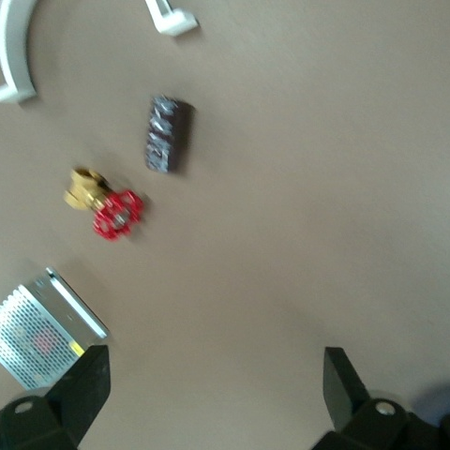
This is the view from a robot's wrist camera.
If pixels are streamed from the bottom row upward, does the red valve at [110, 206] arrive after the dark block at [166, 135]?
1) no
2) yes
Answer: 1)
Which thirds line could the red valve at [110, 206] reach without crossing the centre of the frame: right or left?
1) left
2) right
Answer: 1)
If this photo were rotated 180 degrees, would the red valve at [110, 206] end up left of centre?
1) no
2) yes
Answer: 1)
